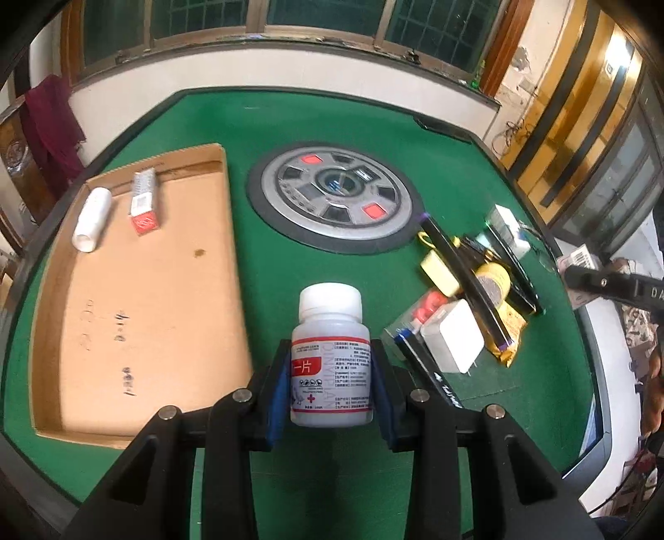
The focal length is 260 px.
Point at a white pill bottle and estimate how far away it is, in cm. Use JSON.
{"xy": [331, 357], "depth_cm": 8.6}
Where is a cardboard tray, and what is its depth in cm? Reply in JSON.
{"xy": [158, 299], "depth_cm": 16.7}
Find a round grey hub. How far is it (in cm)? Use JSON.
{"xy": [335, 195], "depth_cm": 27.1}
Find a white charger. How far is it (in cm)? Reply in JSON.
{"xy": [452, 342], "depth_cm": 16.8}
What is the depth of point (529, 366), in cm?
19.8
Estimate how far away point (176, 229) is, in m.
0.21
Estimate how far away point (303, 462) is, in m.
0.13
